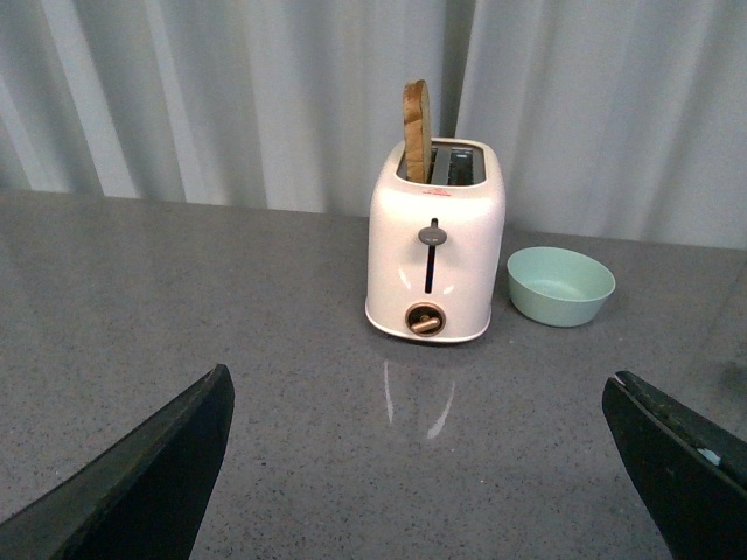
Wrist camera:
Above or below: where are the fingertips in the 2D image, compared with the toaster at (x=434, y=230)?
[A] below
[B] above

A

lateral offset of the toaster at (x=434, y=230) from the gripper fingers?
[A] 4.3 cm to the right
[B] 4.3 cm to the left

A

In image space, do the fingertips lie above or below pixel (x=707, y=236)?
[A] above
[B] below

B

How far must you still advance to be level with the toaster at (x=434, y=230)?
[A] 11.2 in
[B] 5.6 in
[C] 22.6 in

A

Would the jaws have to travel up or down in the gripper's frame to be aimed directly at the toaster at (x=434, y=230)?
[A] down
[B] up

A

